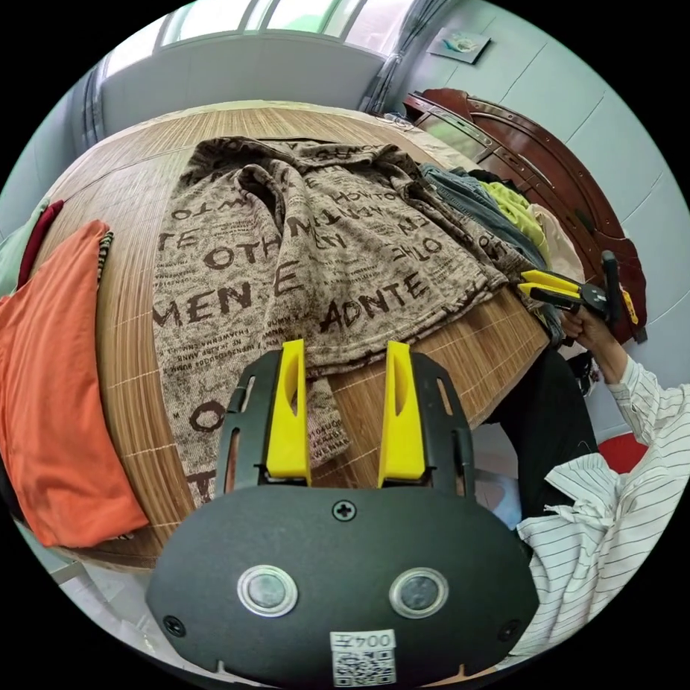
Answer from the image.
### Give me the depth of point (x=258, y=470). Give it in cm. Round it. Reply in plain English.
I'd estimate 6 centimeters.

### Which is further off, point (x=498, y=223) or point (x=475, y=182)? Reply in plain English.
Point (x=475, y=182) is farther.

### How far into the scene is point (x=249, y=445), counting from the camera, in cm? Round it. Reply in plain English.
Maybe 7 centimeters.

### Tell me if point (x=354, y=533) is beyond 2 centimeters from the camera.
yes

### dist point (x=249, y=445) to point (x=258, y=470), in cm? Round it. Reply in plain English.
About 1 centimeter apart.

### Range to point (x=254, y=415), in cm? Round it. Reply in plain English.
Point (x=254, y=415) sits about 8 centimeters away.

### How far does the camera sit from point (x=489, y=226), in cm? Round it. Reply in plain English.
50 centimeters from the camera.

